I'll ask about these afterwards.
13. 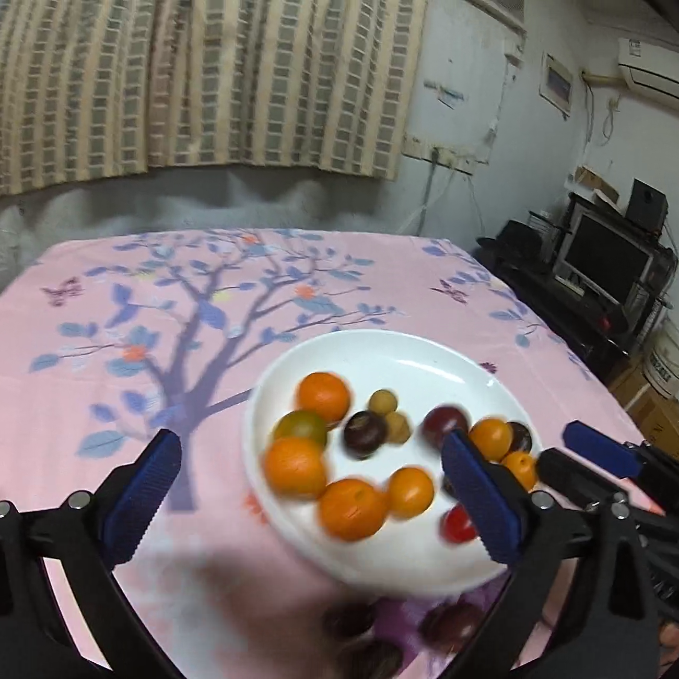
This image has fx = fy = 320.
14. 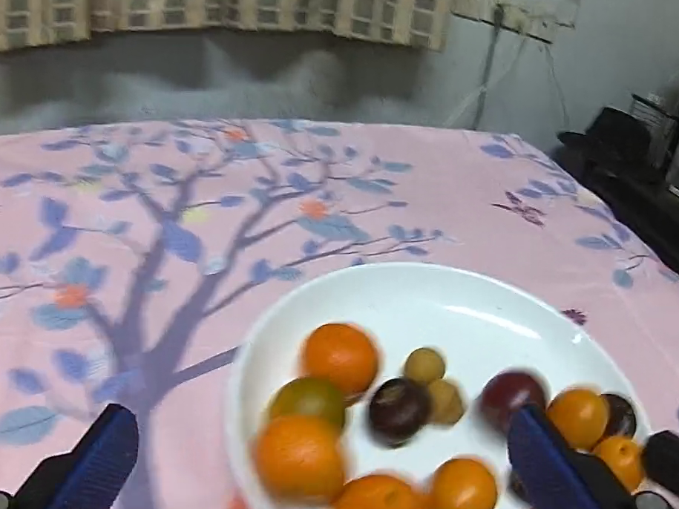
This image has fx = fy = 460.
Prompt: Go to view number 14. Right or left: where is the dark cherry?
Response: right

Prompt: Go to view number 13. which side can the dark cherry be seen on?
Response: right

